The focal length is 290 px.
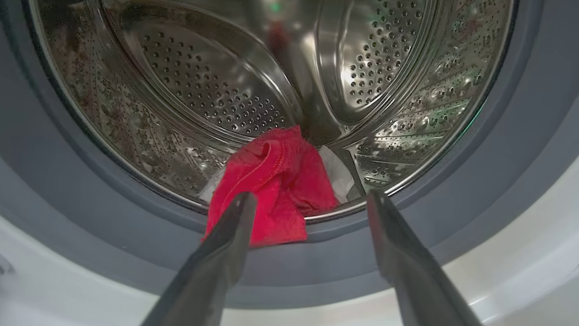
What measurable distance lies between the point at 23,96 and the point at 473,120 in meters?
0.282

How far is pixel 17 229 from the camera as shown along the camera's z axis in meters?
0.156

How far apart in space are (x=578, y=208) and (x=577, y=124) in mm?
75

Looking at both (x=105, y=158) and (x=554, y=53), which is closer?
(x=554, y=53)

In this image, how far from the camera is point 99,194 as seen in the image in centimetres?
18.5

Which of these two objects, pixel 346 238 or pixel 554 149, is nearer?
pixel 554 149

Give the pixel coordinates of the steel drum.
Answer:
(198,76)

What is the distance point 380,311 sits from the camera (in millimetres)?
229

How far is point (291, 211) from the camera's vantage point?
0.806ft

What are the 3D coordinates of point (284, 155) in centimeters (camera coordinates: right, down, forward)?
(-0.4, -0.6, 23.9)

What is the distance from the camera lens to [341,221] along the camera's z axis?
0.249 meters

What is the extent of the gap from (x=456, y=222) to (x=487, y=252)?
3.5 centimetres

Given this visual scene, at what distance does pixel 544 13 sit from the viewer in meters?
0.131

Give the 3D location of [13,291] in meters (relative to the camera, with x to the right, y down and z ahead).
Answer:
(-0.178, 0.083, 0.187)

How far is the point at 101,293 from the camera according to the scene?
0.194 metres

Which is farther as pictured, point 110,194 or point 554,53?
point 110,194

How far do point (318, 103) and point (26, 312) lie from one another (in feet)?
1.372

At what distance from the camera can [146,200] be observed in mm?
216
